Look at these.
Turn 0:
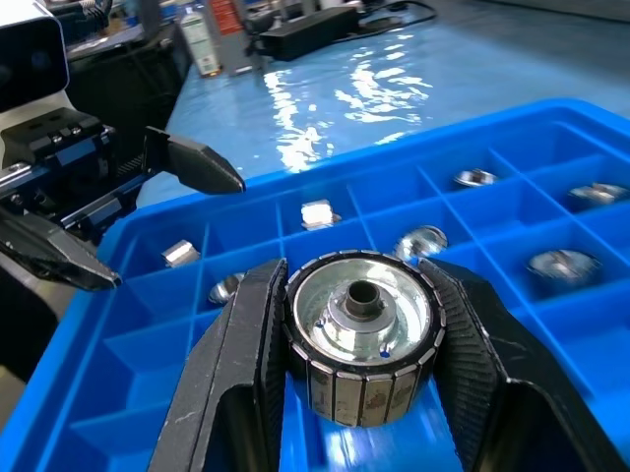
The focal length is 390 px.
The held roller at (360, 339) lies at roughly 7.4 cm from the camera.
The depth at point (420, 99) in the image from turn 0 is 46.8 cm.
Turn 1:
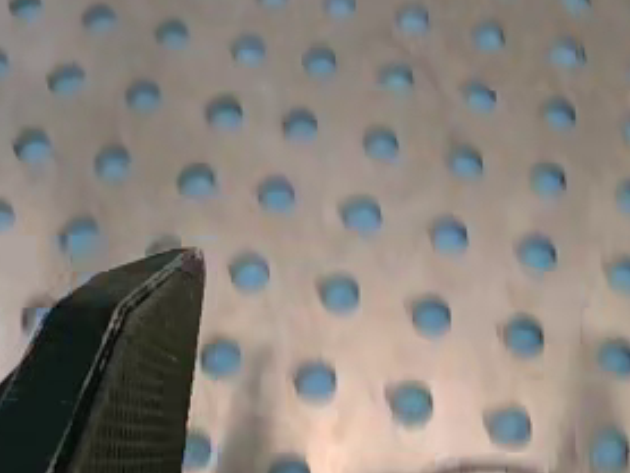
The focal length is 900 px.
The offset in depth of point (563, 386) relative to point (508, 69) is -2.9 cm.
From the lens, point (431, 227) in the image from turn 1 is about 15.8 cm away.
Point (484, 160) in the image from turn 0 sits 26.8 cm from the camera.
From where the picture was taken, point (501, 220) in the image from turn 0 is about 24.0 cm away.
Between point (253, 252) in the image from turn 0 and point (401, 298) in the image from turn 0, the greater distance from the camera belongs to point (253, 252) in the image from turn 0.
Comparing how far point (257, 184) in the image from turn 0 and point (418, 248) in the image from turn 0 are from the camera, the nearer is point (418, 248) in the image from turn 0.
